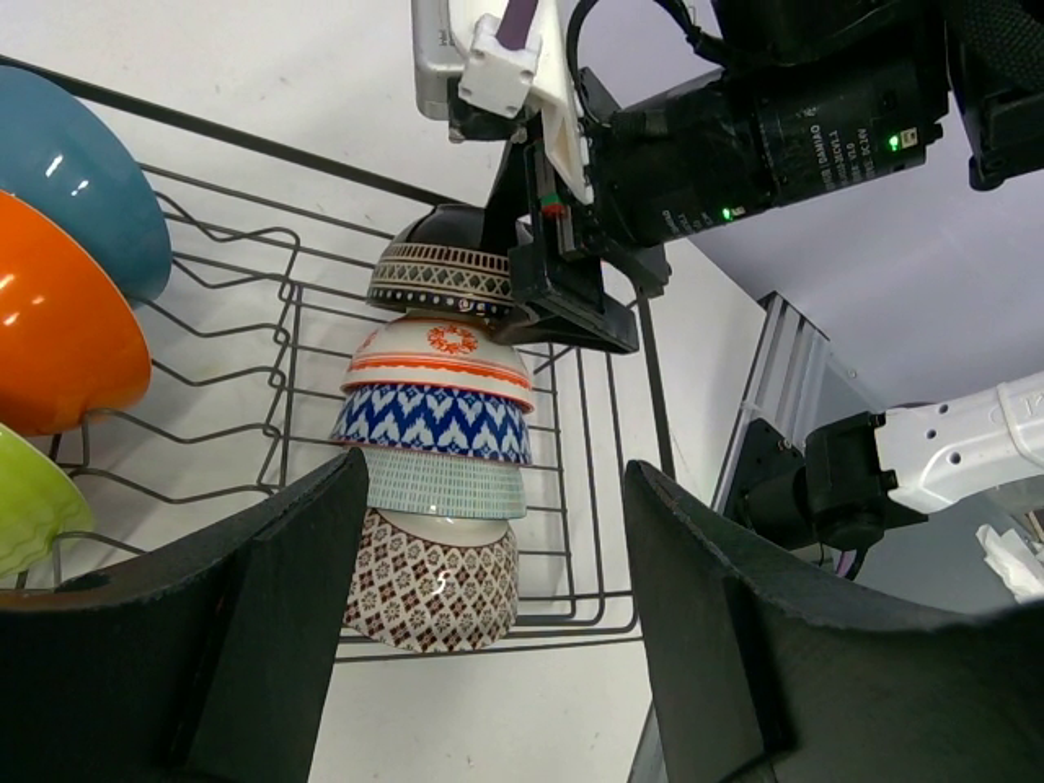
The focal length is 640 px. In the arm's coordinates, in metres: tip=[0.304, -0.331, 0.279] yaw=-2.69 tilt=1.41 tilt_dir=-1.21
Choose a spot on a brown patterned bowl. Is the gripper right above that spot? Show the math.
Brown patterned bowl: pixel (426, 596)
Spot straight below the gripper: (283, 627)
Offset right in the picture ≈ 0.046 m
Offset up in the picture ≈ 0.005 m
Picture right, in the arm's axes = (cos(yaw), sin(yaw)) = (cos(-2.69), sin(-2.69)) = (-0.900, -0.436)
Picture up, in the arm's axes = (-sin(yaw), cos(yaw)) = (0.436, -0.900)
Move = offset right × picture right + offset up × picture up = 0.046 × (-0.900, -0.436) + 0.005 × (0.436, -0.900) = (-0.039, -0.025) m
Target = tip + move = (0.304, -0.331) + (-0.039, -0.025) = (0.265, -0.356) m
Length of the move = √((-0.039)² + (-0.025)²) = 0.046 m
Lined up (within 0.02 m)? 0.046 ≥ 0.02, so no
